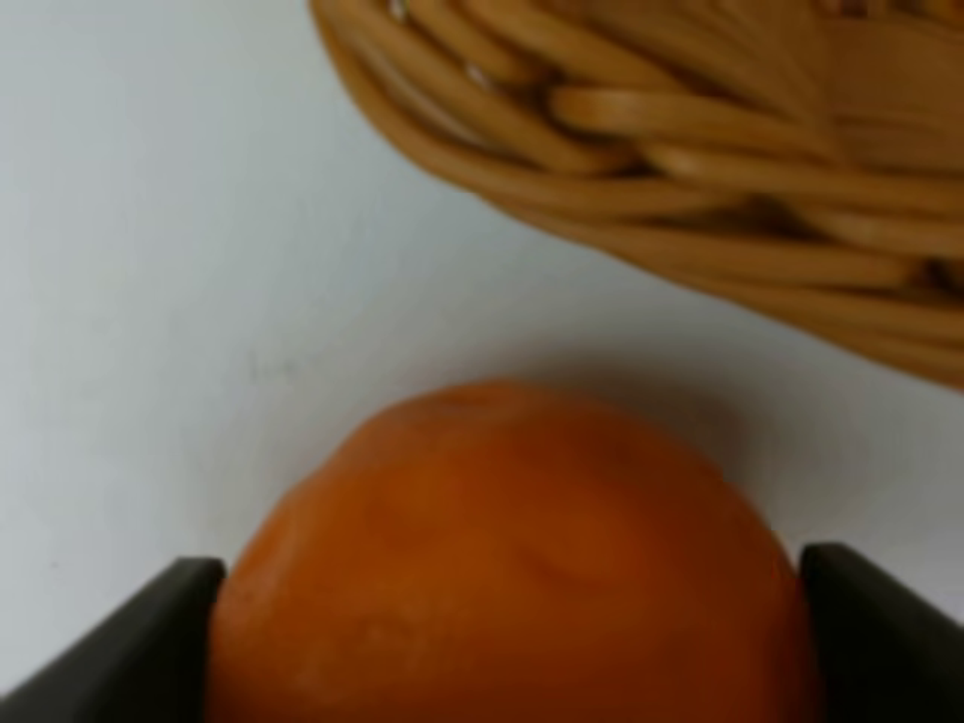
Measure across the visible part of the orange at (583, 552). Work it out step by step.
Real size ≈ 6.0 cm
Endpoints: (246, 552), (782, 552)
Size in pixels = 782 - 246 = 536 px
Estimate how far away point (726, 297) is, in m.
0.064
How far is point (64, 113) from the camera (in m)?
0.126
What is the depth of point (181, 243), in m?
0.129
